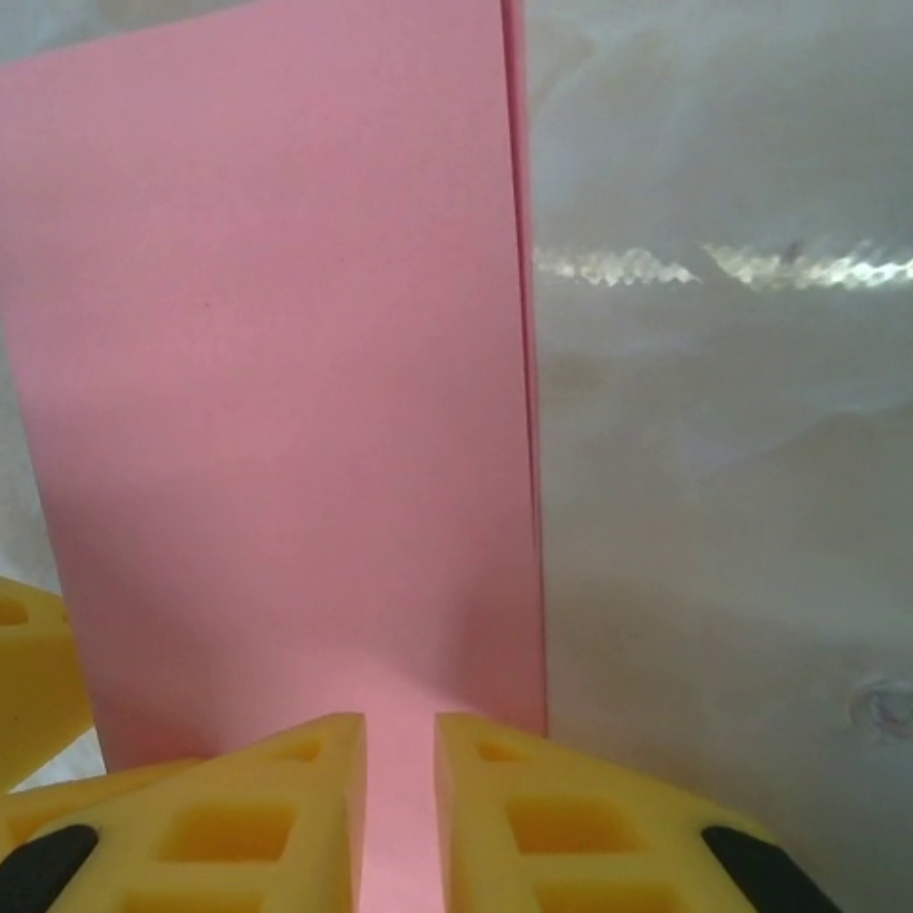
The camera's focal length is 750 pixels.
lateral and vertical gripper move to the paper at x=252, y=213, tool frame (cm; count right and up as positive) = [-2.0, 5.9]
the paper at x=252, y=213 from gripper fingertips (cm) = 7.2
